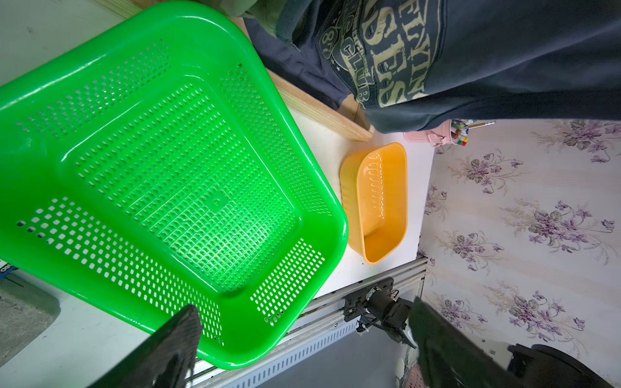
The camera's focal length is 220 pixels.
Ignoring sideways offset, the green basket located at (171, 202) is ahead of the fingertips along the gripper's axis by 7.8 inches.
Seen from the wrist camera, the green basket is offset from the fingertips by 7.3 inches to the left.
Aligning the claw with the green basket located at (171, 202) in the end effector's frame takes 7.3 inches to the left and 2.3 inches down.
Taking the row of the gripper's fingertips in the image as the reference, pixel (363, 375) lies below it.
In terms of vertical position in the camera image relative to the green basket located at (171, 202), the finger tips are further down.
